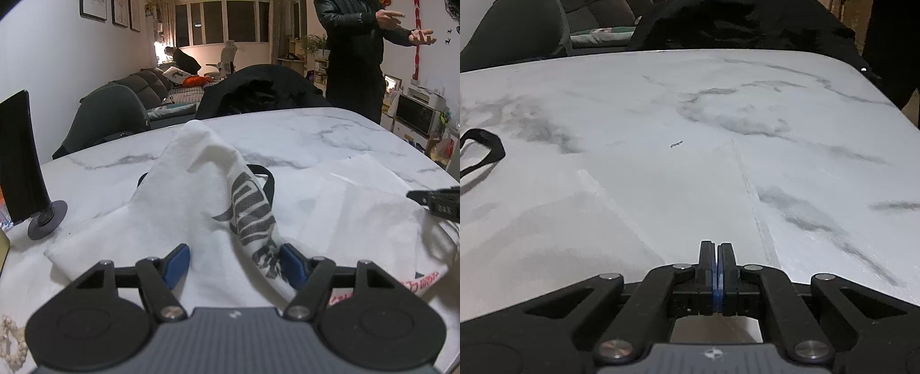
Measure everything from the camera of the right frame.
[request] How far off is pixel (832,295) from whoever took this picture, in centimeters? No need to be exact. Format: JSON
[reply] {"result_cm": 8}
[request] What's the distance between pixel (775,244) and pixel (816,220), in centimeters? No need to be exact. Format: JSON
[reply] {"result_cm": 4}
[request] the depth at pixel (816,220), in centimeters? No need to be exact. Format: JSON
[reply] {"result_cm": 20}
